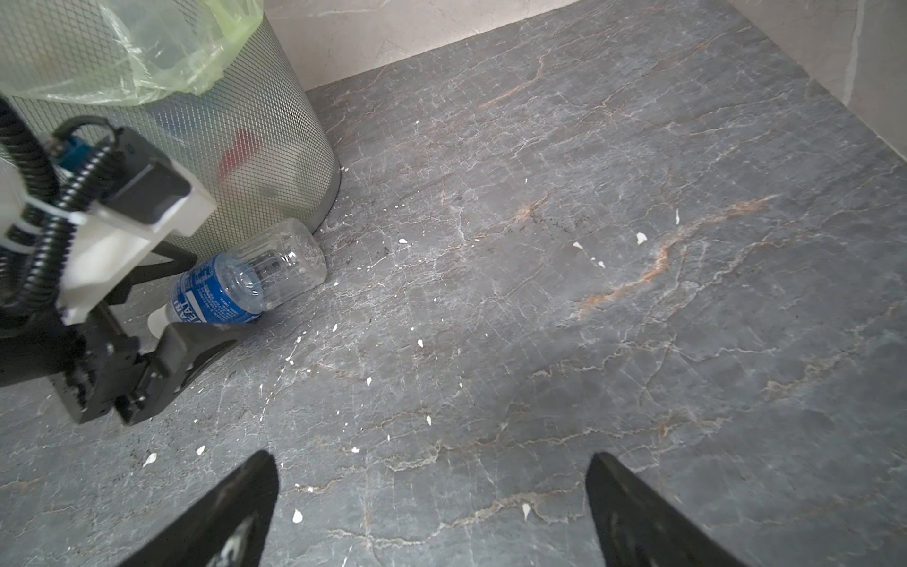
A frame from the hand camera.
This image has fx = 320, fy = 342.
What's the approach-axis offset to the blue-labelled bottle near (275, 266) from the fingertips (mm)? about 189 millimetres
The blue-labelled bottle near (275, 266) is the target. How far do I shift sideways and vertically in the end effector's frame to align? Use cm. 13.3 centimetres left, 2.3 centimetres down
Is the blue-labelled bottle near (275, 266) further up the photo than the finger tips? yes
